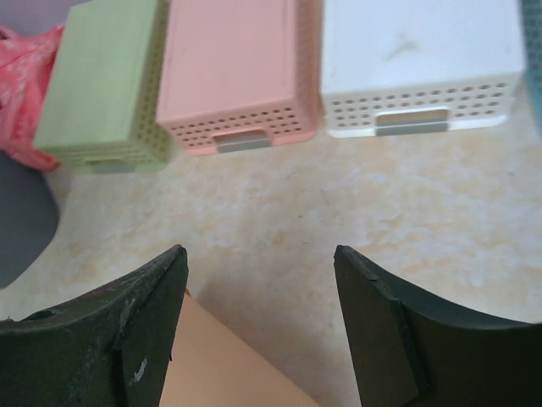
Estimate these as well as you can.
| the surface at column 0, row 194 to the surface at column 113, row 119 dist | 21.0 cm |
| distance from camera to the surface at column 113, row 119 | 46.3 cm |
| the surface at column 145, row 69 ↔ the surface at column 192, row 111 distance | 12.4 cm |
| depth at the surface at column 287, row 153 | 45.1 cm |
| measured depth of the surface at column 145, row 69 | 47.2 cm |
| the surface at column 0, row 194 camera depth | 48.6 cm |
